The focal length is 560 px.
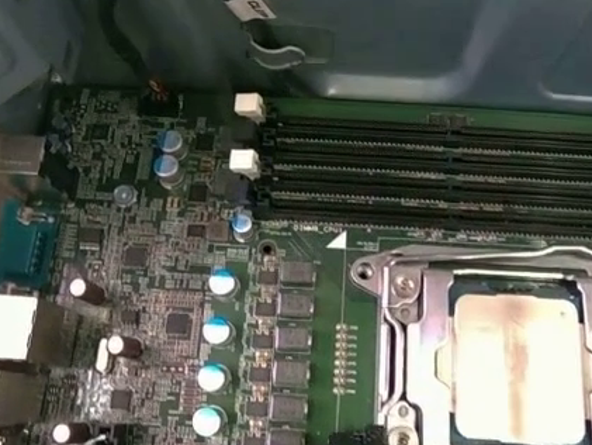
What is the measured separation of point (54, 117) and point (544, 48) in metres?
0.162

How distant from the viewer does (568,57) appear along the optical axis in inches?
6.68

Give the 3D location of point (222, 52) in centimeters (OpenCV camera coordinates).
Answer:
(-2.3, -5.4, 18.2)

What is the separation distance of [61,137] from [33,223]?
32 millimetres

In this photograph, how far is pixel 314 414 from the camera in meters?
0.168

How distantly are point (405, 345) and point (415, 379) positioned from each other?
0.034 ft

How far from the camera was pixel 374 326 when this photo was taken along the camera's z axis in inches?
6.90

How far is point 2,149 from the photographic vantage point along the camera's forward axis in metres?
0.170

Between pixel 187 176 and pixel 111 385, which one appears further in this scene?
pixel 187 176

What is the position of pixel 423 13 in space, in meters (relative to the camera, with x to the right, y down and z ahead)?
(0.037, -0.061, 0.161)

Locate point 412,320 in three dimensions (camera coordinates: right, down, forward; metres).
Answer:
(0.036, 0.030, 0.171)

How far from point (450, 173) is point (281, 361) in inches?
3.33

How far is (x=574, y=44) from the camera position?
0.537ft

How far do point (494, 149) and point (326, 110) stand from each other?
60 mm

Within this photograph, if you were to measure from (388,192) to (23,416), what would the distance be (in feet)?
0.424

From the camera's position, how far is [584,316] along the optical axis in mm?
167

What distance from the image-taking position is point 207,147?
196 mm

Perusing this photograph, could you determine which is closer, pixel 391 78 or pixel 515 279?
pixel 515 279

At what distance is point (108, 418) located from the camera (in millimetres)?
170

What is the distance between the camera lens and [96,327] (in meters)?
0.178
